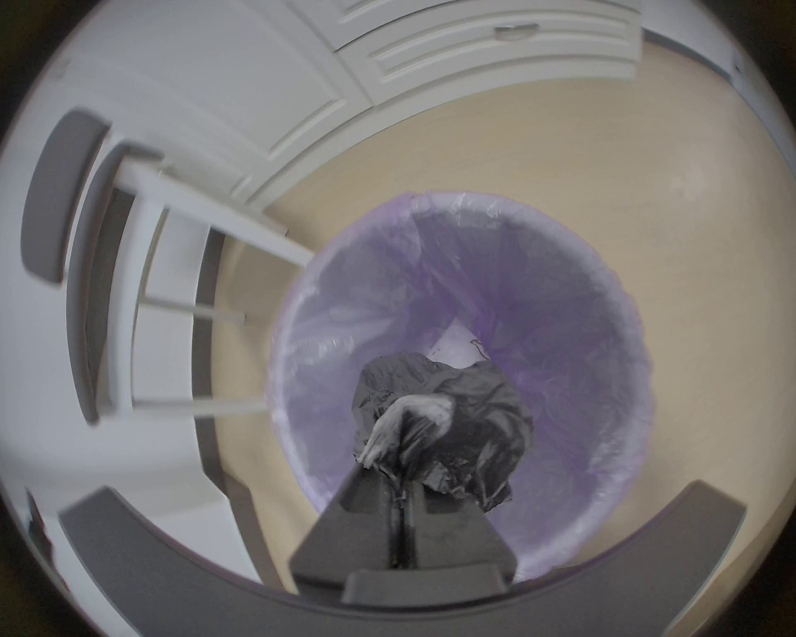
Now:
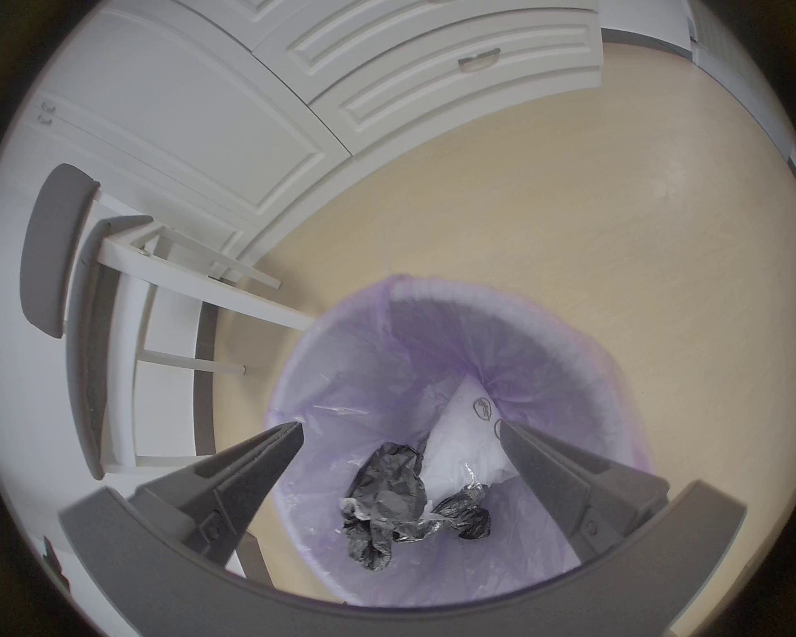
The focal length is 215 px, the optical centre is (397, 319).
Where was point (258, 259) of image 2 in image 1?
[267, 205]
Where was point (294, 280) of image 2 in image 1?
[302, 227]
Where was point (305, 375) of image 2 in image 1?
[318, 290]
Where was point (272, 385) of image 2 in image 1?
[272, 331]
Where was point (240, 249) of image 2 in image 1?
[248, 195]
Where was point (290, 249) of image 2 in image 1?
[299, 197]
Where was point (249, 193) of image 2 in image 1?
[262, 138]
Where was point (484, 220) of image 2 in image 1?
[501, 182]
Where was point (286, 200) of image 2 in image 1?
[300, 146]
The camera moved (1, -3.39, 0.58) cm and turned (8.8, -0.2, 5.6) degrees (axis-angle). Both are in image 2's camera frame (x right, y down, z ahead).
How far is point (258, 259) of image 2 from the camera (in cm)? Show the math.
In image 1: (267, 205)
Lens distortion: too large to triangulate
Depth ≈ 77.9 cm
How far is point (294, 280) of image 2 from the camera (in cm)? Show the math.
In image 1: (302, 227)
Lens distortion: too large to triangulate
Depth ≈ 60.4 cm
